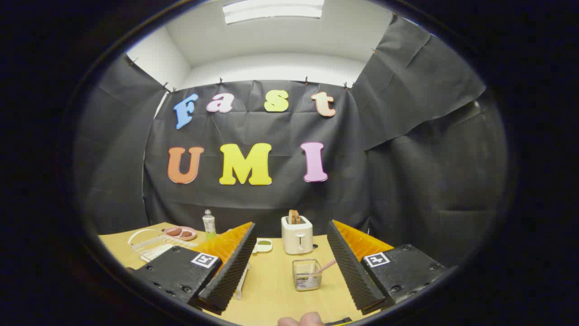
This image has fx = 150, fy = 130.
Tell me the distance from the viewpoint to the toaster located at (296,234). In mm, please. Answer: 525 mm from the camera.
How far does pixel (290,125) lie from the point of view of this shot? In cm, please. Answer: It's roughly 103.8 cm from the lens.
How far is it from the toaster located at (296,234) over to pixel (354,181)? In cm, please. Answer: Just about 62.7 cm.
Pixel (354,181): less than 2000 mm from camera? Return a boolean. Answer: true
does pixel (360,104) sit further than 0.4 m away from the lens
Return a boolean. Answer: true
